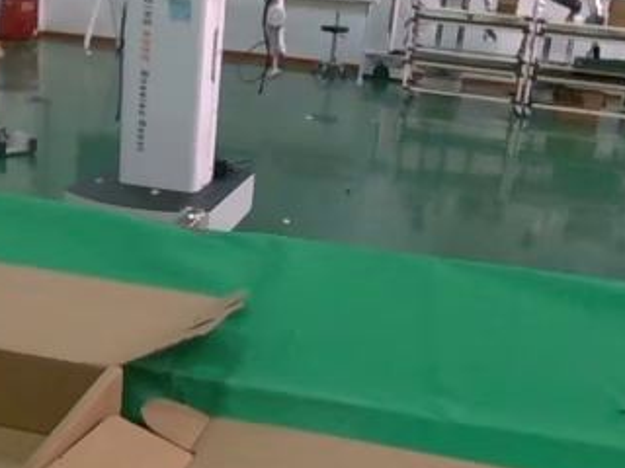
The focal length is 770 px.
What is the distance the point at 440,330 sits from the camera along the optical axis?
643mm

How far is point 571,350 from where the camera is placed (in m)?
0.63

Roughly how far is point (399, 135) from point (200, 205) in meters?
2.70

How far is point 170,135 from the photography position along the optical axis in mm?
2631

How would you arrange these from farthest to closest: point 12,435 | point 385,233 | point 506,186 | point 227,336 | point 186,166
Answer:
point 506,186, point 385,233, point 186,166, point 227,336, point 12,435

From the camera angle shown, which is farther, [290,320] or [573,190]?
[573,190]

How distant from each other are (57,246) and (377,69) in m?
5.98

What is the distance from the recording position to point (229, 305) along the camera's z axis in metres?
0.61

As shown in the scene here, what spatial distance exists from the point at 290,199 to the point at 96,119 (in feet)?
5.76

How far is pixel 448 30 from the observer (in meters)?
6.25

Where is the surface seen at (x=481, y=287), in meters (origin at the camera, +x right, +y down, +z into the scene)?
(0.161, 0.051, 0.738)

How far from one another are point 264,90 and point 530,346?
549.3cm

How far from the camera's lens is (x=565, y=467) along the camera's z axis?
0.47 m

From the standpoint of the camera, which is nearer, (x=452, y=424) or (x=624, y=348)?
(x=452, y=424)

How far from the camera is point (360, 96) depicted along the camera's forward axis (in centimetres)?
607.6

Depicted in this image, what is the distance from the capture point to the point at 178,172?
2.68 meters

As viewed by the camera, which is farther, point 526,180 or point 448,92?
point 448,92

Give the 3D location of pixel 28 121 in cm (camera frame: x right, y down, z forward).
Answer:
(-170.3, -67.4, 451.3)

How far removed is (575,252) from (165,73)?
1.88 metres

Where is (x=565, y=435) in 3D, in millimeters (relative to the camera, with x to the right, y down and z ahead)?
(165, 132, 509)

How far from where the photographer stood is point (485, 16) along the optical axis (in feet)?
19.82

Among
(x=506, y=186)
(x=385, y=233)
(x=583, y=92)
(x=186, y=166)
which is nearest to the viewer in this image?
(x=186, y=166)

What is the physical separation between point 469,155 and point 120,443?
176.22 inches
